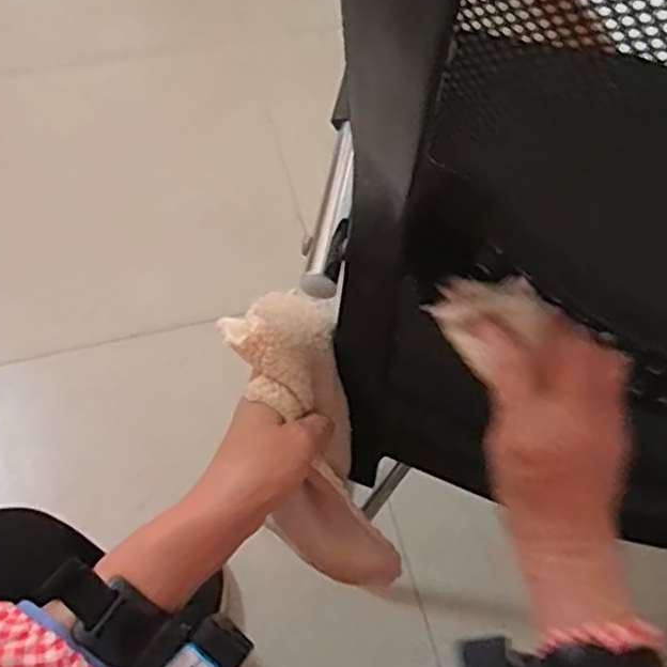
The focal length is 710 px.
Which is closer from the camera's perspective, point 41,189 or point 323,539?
point 323,539

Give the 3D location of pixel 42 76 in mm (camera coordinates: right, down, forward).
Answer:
(-545, -481, 1335)

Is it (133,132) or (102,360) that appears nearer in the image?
(102,360)

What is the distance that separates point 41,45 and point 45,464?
1194mm

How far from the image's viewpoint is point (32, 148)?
1.205 metres

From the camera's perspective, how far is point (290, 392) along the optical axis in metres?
0.429

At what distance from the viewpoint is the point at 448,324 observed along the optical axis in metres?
0.406

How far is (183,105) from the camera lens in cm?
119.2

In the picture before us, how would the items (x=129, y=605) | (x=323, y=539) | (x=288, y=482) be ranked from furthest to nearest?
(x=323, y=539), (x=288, y=482), (x=129, y=605)

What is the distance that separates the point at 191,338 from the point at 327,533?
0.670 m

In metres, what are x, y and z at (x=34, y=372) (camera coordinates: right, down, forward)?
(-0.441, 0.058, 1.056)

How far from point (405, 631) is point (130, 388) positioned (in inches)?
20.46

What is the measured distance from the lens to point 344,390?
0.472 m

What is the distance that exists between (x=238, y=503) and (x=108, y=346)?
0.756 m

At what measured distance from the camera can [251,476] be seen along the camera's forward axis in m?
0.402

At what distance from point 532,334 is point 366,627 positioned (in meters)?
0.649

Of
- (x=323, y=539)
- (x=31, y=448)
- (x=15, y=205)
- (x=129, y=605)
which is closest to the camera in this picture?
(x=129, y=605)

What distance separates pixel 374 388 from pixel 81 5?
1735mm

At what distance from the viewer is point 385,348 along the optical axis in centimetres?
46.5

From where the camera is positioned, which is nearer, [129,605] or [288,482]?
[129,605]

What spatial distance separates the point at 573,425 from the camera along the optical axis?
1.222 feet

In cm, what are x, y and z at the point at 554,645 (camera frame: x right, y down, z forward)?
(11.3, 15.9, 36.6)

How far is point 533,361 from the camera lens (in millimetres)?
374
